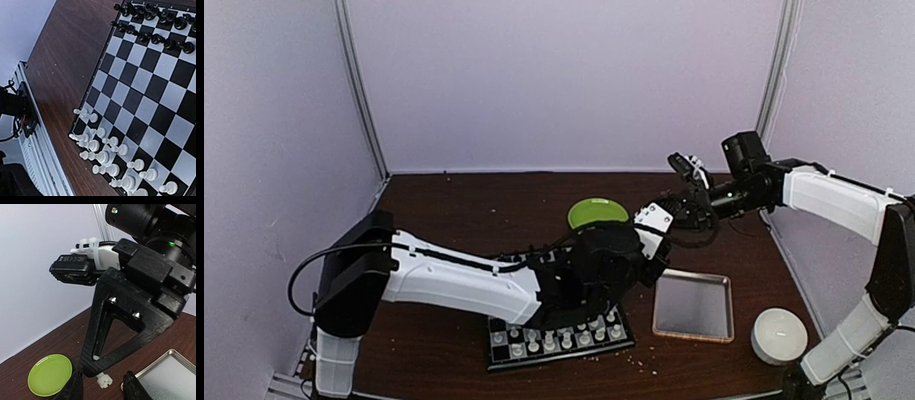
(1) I want to know how far pixel column 42, row 59 is from the board at column 179, row 91.
Options: 1224 mm | 1939 mm | 772 mm | 487 mm
Solution: 487 mm
(2) What's the camera depth reading for the board at column 179, row 91?
Options: 142 mm | 305 mm
Solution: 305 mm
(3) which one closer to camera, pixel column 59, row 39 or pixel column 144, row 27?
Options: pixel column 59, row 39 | pixel column 144, row 27
Solution: pixel column 144, row 27
(4) Ranking pixel column 140, row 24 and pixel column 42, row 59 by distance from the camera, which comes out farther?
Options: pixel column 140, row 24 | pixel column 42, row 59
Solution: pixel column 42, row 59
(5) Quick one: depth of pixel column 149, row 144?
Options: 174 mm | 325 mm
Solution: 325 mm
(6) how far is pixel column 140, row 24 from pixel column 144, row 27 in real life
Solution: 13 mm
(7) how far past pixel column 122, row 100 is pixel column 75, row 188, depth-wise
Options: 153 mm | 73 mm
Solution: 73 mm
